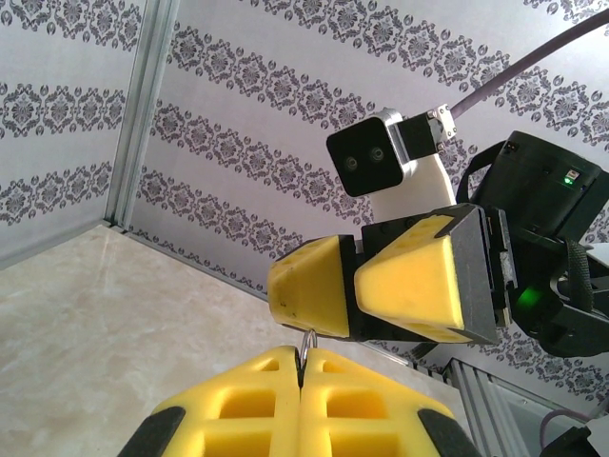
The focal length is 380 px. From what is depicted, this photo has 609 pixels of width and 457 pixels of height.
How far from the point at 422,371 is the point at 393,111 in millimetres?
601

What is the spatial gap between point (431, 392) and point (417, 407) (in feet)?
2.051

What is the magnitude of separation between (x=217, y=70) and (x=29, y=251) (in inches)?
16.45

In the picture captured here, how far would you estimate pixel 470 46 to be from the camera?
21.92 inches

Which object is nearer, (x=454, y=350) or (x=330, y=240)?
(x=330, y=240)

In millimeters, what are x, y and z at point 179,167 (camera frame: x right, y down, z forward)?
(-228, -124, 718)

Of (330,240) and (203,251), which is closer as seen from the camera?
(330,240)

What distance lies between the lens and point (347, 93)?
61.4cm

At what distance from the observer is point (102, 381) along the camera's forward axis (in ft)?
1.354

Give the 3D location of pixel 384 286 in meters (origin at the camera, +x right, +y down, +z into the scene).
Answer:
(0.032, 0.020, 0.137)

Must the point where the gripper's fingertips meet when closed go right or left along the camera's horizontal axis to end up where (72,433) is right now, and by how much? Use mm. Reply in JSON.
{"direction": "left", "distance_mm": 216}

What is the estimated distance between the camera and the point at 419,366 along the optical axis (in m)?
0.692

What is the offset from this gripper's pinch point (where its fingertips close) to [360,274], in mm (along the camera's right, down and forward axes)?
(22, -18, 45)

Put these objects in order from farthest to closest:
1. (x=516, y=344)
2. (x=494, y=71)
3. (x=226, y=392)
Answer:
(x=516, y=344)
(x=494, y=71)
(x=226, y=392)

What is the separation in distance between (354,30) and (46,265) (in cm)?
58.4

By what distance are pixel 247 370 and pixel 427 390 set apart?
623 millimetres

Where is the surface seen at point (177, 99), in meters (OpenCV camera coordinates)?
(-0.219, -0.240, 0.677)

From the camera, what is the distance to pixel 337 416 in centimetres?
7.4

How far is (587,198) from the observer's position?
23.2 cm

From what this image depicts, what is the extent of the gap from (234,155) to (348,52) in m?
0.263

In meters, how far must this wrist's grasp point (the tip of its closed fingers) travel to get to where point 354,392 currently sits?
0.025

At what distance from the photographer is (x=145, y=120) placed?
68.7cm

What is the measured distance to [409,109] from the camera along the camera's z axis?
0.602 metres

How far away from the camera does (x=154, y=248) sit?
28.47 inches

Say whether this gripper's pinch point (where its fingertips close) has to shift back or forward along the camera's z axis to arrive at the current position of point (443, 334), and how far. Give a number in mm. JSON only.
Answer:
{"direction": "forward", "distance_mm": 56}

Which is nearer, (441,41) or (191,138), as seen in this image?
(441,41)

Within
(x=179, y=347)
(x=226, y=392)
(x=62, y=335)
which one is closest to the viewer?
(x=226, y=392)
